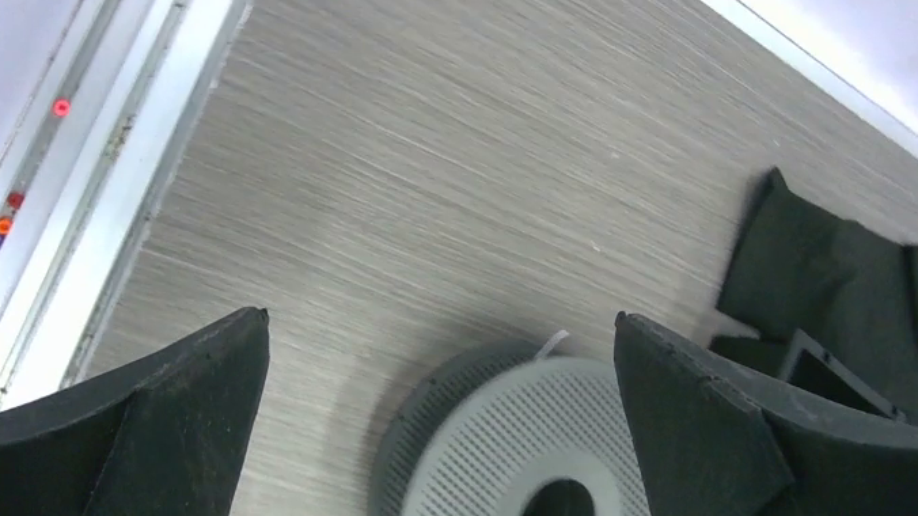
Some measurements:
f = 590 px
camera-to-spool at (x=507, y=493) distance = 332 millimeters.
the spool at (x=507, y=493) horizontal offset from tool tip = Right: 35 millimeters.
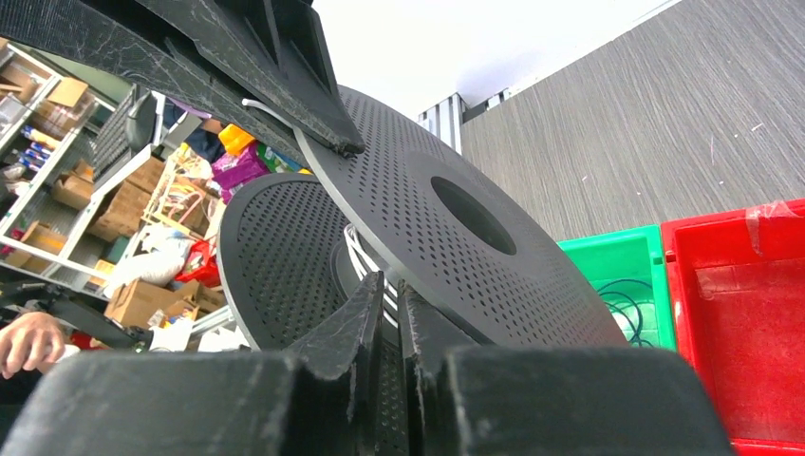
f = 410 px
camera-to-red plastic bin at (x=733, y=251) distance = 340 millimeters.
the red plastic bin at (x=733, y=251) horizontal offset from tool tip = Right: 285 millimeters.
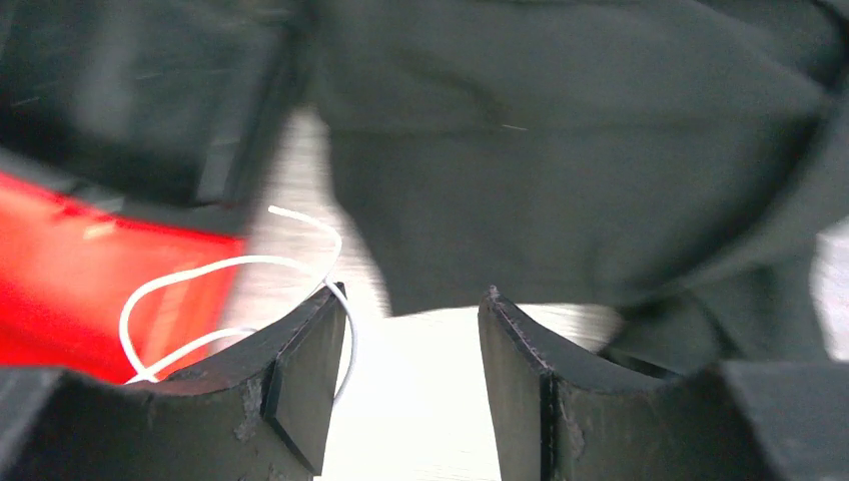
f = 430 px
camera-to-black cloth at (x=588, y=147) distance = 223 millimeters.
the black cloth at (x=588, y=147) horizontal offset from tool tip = Right: 91 millimeters.
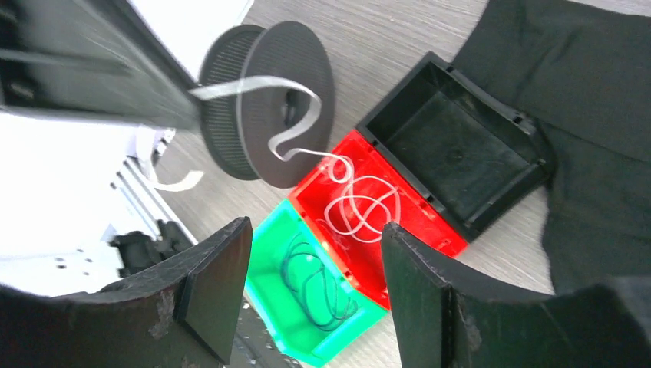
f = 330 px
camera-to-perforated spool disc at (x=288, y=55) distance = 377 millimeters.
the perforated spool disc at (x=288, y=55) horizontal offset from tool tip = Left: 34 millimeters.
